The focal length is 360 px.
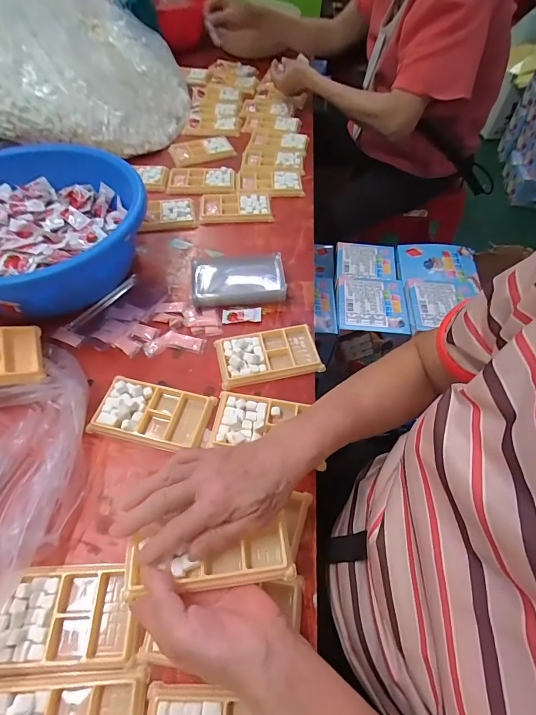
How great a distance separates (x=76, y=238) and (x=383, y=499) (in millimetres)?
544

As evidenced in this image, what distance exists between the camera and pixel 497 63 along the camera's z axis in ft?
2.674

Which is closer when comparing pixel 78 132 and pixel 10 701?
pixel 10 701

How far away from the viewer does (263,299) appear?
550 millimetres

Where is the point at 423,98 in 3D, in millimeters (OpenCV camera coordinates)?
(321, -534, 746)

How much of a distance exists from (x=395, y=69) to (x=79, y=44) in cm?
66.2

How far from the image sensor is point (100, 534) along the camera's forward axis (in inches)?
14.66

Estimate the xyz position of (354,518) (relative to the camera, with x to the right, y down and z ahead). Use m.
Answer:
(0.094, 0.175, 0.392)

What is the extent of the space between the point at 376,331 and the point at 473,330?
0.377m

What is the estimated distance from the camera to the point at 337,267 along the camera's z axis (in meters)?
0.789

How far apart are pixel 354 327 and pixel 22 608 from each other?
0.583 meters

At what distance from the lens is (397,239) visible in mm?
1464

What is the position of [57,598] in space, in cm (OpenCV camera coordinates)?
(-19.3, 22.1, 33.1)

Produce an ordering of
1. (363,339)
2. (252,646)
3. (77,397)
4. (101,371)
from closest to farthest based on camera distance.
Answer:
(252,646)
(77,397)
(101,371)
(363,339)

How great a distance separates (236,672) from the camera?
232mm

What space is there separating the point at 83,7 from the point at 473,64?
0.925 metres

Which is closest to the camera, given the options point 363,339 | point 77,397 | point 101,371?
point 77,397

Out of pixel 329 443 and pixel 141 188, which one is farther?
pixel 141 188

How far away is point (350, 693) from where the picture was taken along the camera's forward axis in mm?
252

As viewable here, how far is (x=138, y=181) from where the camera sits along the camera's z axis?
53.1 cm

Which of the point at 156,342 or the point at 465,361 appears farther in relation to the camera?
the point at 156,342

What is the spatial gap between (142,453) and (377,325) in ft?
1.512

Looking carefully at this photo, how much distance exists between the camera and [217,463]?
12.52 inches
